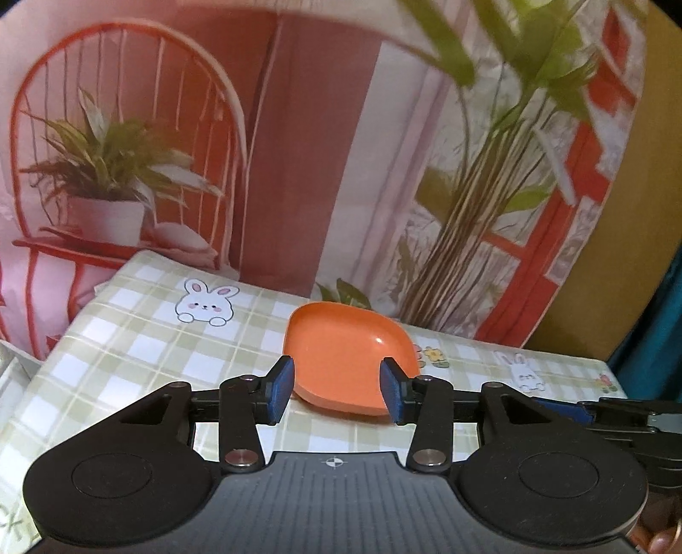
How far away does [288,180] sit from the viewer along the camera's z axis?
0.37m

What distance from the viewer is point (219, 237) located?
430 mm

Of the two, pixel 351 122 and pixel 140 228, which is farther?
pixel 140 228

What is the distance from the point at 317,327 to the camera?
0.38m

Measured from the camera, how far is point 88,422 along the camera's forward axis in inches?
7.83

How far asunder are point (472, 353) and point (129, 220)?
548 millimetres

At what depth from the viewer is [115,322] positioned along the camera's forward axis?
0.30m

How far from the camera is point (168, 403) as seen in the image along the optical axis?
8.2 centimetres

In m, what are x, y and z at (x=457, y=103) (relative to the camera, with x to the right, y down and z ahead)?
(0.139, -0.211, 0.301)

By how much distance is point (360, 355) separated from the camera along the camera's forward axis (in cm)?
36.7

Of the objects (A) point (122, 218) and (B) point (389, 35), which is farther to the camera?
(A) point (122, 218)

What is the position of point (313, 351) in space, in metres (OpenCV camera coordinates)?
(-0.025, 0.070, 0.349)

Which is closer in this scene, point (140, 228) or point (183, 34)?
point (183, 34)

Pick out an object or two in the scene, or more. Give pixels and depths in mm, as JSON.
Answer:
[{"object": "checked tablecloth", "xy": [141, 341], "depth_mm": 294}, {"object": "printed backdrop", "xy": [299, 149], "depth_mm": 344}]

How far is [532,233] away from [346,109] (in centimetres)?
31.1

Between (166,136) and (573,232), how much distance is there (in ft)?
1.93

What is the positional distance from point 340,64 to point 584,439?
1.168ft

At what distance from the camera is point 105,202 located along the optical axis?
0.36 meters
